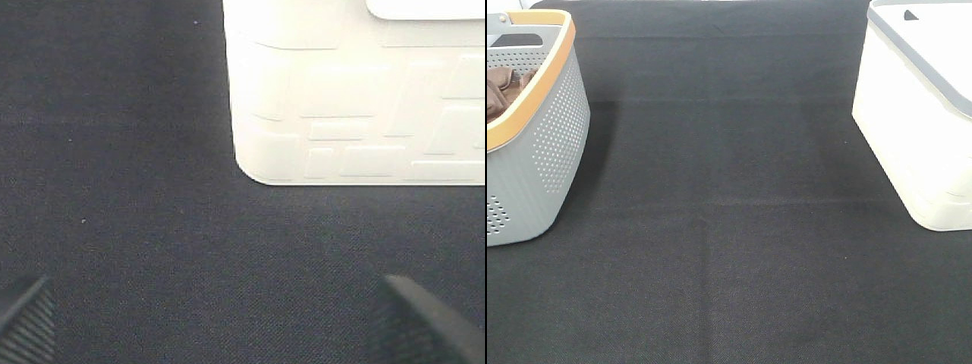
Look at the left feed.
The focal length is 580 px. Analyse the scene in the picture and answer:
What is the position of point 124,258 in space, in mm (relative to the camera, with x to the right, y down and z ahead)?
(-82, 53, 400)

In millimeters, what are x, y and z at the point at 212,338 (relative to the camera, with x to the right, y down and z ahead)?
(-19, 99, 367)

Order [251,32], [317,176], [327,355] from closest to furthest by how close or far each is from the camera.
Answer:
[251,32] < [327,355] < [317,176]

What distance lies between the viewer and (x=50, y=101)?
0.484m

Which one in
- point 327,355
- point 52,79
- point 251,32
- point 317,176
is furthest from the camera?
point 52,79

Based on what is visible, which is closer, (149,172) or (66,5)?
(149,172)

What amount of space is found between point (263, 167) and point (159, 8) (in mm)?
236

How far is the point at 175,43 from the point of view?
0.535 metres

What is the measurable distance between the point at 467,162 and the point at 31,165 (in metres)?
0.325

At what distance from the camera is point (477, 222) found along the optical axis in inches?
16.97

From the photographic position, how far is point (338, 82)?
0.342 m

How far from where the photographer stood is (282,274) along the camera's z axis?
39.7cm

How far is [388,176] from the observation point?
1.416 ft

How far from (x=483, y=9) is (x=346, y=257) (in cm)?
18.6

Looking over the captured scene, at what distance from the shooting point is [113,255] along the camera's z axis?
1.314 feet

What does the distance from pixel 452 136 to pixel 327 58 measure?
0.398ft

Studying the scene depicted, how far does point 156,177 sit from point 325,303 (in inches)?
6.19

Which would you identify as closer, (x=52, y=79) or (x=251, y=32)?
(x=251, y=32)

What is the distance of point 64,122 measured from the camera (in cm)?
47.1

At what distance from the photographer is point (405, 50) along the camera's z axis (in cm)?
32.1

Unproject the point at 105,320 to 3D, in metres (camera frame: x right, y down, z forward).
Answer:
(-0.088, 0.089, 0.371)

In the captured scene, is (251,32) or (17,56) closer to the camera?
(251,32)

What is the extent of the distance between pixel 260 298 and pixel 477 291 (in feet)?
0.471
